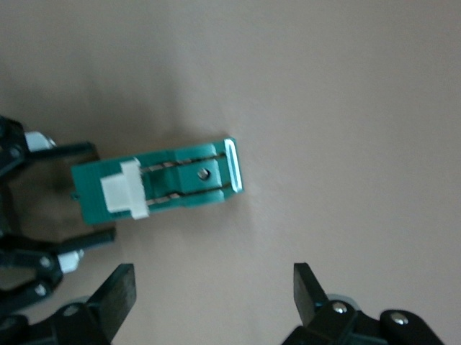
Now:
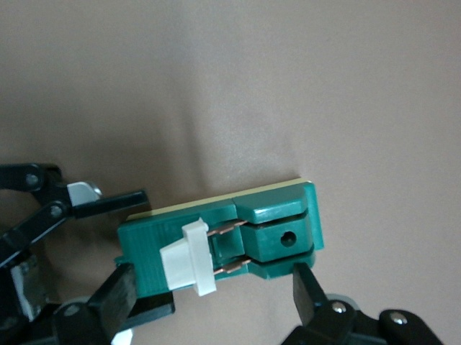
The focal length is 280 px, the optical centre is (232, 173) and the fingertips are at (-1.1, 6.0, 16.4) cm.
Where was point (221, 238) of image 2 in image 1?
[154, 176]
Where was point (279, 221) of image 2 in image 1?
[197, 161]
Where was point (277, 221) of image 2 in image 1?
[196, 161]
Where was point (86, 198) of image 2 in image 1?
[41, 146]
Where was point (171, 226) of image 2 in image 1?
[114, 165]
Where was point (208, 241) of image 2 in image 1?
[140, 175]
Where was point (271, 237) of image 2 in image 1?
[191, 173]
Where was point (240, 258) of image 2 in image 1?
[170, 192]
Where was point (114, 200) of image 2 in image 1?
[65, 148]
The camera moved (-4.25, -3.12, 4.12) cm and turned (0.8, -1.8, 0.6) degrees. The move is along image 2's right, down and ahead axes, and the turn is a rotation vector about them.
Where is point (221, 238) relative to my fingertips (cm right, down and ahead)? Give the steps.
Same point in image 1: (154, 176)
Lens distortion: small
Corrected for the turn = (154, 176) rotated by (-0.8, 1.8, -0.6) degrees = (163, 181)
Parallax in x = 163 - 221 = -58 px
Pixels from centre = 163 - 232 = -69 px
Depth = (focal length * move right - pixels from centre * move ahead) / parallax = (280 * (-4.25) - (-69) * 4.12) / (-58) = (-1190 - (-284.28)) / (-58) = -905.72 / (-58) = 15.6 cm
Right of the camera = (x - centre x) * depth / focal length = (221 - 232) * 15.6 / 280 = -0.6 cm
Down from the camera = (y - centre y) * depth / focal length = (238 - 173) * 15.6 / 280 = 3.6 cm
From the fingertips = (right, down, depth) - fingertips = (-0.6, 3.6, 15.6) - (-1.1, 6.0, 16.4) = (0.5, -2.4, -0.8) cm
Between the fingers? no
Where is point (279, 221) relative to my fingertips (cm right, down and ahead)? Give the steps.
Same point in image 1: (197, 161)
Lens distortion: small
Corrected for the turn = (197, 161) rotated by (-0.8, 1.8, -0.6) degrees = (206, 165)
Parallax in x = 206 - 279 = -73 px
Pixels from centre = 206 - 232 = -26 px
Depth = (focal length * move right - pixels from centre * move ahead) / parallax = (280 * (-4.25) - (-26) * 4.12) / (-73) = (-1190 - (-107.12)) / (-73) = -1082.88 / (-73) = 14.8 cm
Right of the camera = (x - centre x) * depth / focal length = (279 - 232) * 14.8 / 280 = 2.5 cm
Down from the camera = (y - centre y) * depth / focal length = (221 - 173) * 14.8 / 280 = 2.5 cm
From the fingertips = (right, down, depth) - fingertips = (2.5, 2.5, 14.8) - (-1.1, 6.0, 16.4) = (3.6, -3.5, -1.6) cm
Between the fingers? no
